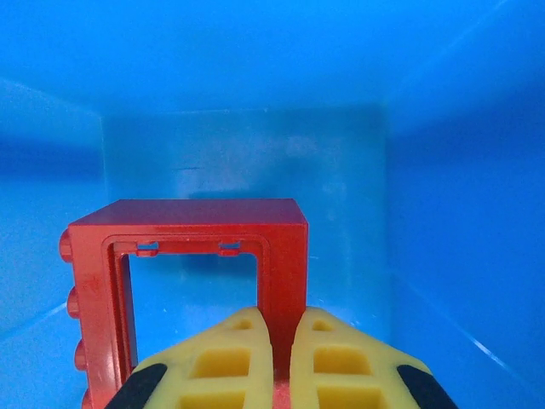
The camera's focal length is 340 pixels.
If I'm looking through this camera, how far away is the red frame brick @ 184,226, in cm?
The red frame brick @ 184,226 sits about 8.5 centimetres away.

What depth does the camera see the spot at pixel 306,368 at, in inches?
2.4 inches, roughly.

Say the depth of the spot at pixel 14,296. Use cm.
Roughly 9.6 centimetres.

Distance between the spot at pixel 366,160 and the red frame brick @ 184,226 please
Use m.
0.086 metres or so.

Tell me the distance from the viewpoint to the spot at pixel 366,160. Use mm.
Looks like 141 millimetres.

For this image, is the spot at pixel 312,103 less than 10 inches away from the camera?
yep

